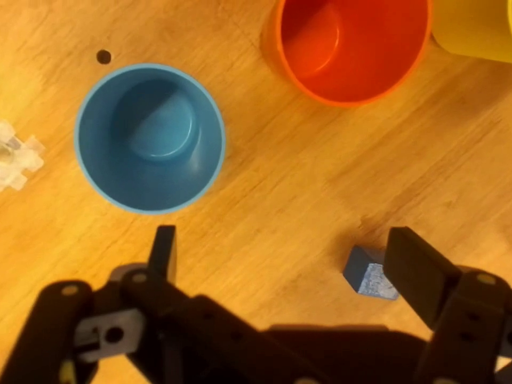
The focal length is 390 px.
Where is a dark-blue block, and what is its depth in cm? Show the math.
Position in the image: (362, 272)
Edge pixels: (368, 295), (377, 249)
Span in pixels = sqrt((377 - 368)**2 + (295 - 249)**2) = 47 px
True span ~ 3.9 cm
Distance from the camera = focal length * true span / span in pixels = 390 * 3.9 / 47 = 32.4 cm
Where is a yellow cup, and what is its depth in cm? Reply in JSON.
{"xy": [493, 30], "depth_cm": 21.2}
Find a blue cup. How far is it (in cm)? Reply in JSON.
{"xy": [149, 128], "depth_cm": 28.4}
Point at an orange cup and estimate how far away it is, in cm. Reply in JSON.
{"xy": [343, 46], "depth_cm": 26.9}
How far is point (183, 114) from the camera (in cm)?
28.1
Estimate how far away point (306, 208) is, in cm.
31.4
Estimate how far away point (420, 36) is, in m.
0.197
